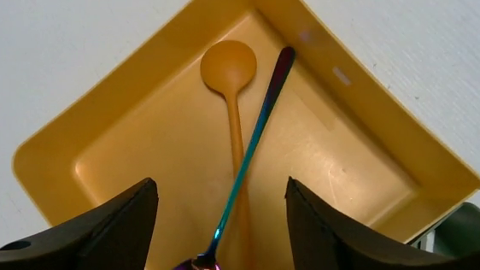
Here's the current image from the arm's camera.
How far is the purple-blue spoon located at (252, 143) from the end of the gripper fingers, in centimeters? approximately 9.1 cm
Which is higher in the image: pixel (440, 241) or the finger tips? the finger tips
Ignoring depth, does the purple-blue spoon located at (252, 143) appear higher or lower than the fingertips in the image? higher
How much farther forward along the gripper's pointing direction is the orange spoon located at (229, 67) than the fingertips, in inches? approximately 4.6 in
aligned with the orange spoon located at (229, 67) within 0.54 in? nope
